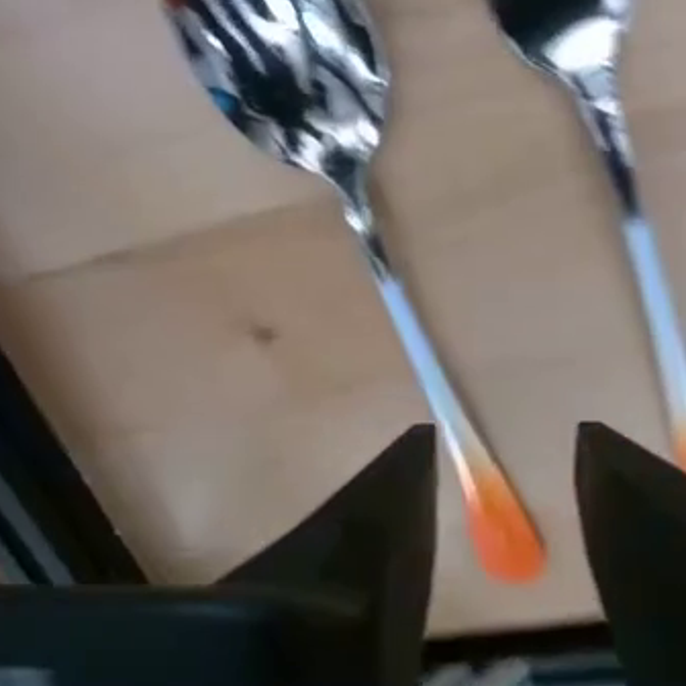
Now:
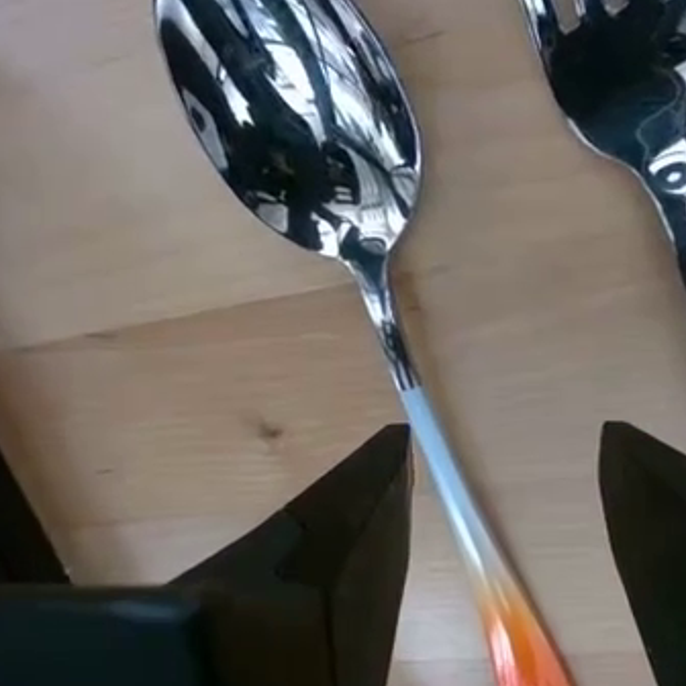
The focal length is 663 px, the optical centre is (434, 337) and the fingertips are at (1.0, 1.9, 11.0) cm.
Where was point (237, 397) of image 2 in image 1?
[233, 304]
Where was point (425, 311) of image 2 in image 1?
[397, 214]
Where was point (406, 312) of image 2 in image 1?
[381, 215]
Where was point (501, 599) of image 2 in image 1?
[474, 467]
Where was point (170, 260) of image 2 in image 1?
[161, 184]
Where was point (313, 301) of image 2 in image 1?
[297, 210]
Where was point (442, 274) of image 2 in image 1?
[409, 179]
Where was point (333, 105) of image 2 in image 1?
[311, 33]
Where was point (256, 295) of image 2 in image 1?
[245, 209]
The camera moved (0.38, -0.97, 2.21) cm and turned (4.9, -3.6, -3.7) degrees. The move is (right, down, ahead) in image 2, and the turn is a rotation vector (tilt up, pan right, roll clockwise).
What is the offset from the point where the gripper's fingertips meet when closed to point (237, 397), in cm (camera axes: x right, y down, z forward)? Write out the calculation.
Match in image 1: (233, 304)
Lens distortion: small
With the camera's turn undone = (233, 304) rotated by (-4.9, 3.6, 3.7) degrees = (279, 349)
Shift in y = 349 − 397 = -48 px
Pixels from centre = 349 − 337 = 12 px
Depth = (focal length × move down − pixels from centre × move ahead) / shift = (663 × (-0.97) − 12 × 2.21) / (-48) = (-643.11 − 26.52) / (-48) = -669.63 / (-48) = 14.0 cm
Right of the camera = (x − centre x) × depth / focal length = (237 − 434) × 14.0 / 663 = -4.2 cm
Down from the camera = (y − centre y) × depth / focal length = (397 − 337) × 14.0 / 663 = 1.3 cm
Offset = (right, down, depth) − fingertips = (-4.2, 1.3, 14.0) − (1.0, 1.9, 11.0) = (-5.2, -0.6, 3.0) cm
Between the fingers? no
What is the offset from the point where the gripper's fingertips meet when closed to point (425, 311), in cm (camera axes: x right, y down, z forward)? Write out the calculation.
Match in image 1: (397, 214)
Lens distortion: small
With the camera's turn undone = (397, 214) rotated by (-4.9, 3.6, 3.7) degrees = (445, 271)
Shift in y = 271 − 311 = -40 px
Pixels from centre = 271 − 337 = -66 px
Depth = (focal length × move down − pixels from centre × move ahead) / shift = (663 × (-0.97) − (-66) × 2.21) / (-40) = (-643.11 − (-145.86)) / (-40) = -497.25 / (-40) = 12.4 cm
Right of the camera = (x − centre x) × depth / focal length = (425 − 434) × 12.4 / 663 = -0.2 cm
Down from the camera = (y − centre y) × depth / focal length = (311 − 337) × 12.4 / 663 = -0.5 cm
Offset = (right, down, depth) − fingertips = (-0.2, -0.5, 12.4) − (1.0, 1.9, 11.0) = (-1.2, -2.4, 1.4) cm
Between the fingers? no
